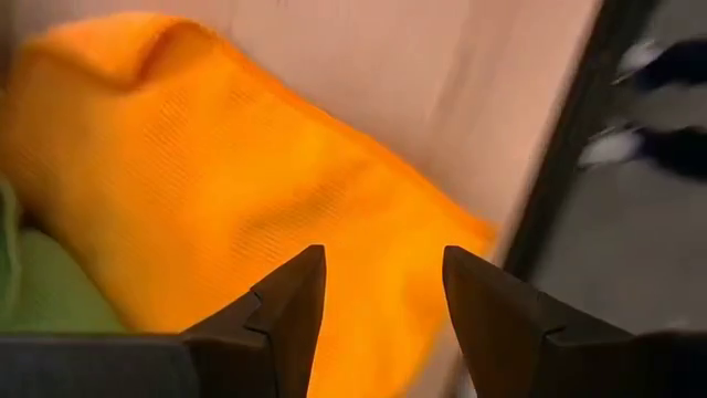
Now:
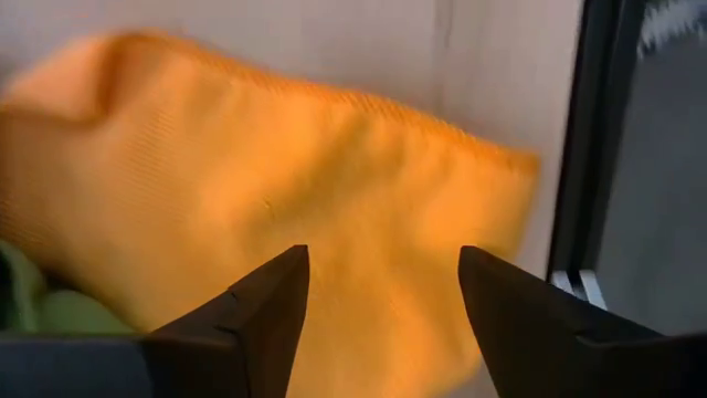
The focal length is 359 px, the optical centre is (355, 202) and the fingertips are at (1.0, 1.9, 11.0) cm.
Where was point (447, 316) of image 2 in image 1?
[387, 349]
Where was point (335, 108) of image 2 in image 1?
[346, 144]
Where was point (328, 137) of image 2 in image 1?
[330, 164]
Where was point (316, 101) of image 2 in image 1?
[331, 133]
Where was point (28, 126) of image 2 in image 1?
[57, 68]
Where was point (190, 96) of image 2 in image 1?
[221, 92]
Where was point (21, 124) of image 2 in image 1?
[50, 64]
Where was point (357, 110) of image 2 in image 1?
[362, 149]
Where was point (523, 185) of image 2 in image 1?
[476, 248]
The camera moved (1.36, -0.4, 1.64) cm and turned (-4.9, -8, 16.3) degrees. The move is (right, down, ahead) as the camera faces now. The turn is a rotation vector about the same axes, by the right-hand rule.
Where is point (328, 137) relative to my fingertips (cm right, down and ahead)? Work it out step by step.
In image 1: (330, 164)
Lens distortion: small
With the camera's turn undone = (330, 164) rotated by (4.9, 8, -16.3) degrees = (365, 135)
Disparity in x = 365 − 328 = 37 px
Pixels from centre = 365 − 355 = 10 px
Depth = (focal length × move right − pixels from centre × move ahead) / disparity = (359 × 1.36 − 10 × 1.64) / 37 = (488.24 − 16.4) / 37 = 471.84 / 37 = 12.8 cm
Right of the camera = (x − centre x) × depth / focal length = (328 − 355) × 12.8 / 359 = -1.0 cm
Down from the camera = (y − centre y) × depth / focal length = (137 − 202) × 12.8 / 359 = -2.3 cm
Offset = (right, down, depth) − fingertips = (-1.0, -2.3, 12.8) − (1.0, 1.9, 11.0) = (-2.0, -4.2, 1.8) cm
Between the fingers? no
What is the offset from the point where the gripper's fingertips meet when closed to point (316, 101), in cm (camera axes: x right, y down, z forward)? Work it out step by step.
In image 1: (331, 133)
Lens distortion: small
With the camera's turn undone = (331, 133) rotated by (4.9, 8, -16.3) degrees = (357, 104)
Disparity in x = 357 − 316 = 41 px
Pixels from centre = 357 − 355 = 2 px
Depth = (focal length × move right − pixels from centre × move ahead) / disparity = (359 × 1.36 − 2 × 1.64) / 41 = (488.24 − 3.28) / 41 = 484.96 / 41 = 11.8 cm
Right of the camera = (x − centre x) × depth / focal length = (316 − 355) × 11.8 / 359 = -1.3 cm
Down from the camera = (y − centre y) × depth / focal length = (101 − 202) × 11.8 / 359 = -3.3 cm
Offset = (right, down, depth) − fingertips = (-1.3, -3.3, 11.8) − (1.0, 1.9, 11.0) = (-2.3, -5.2, 0.8) cm
Between the fingers? no
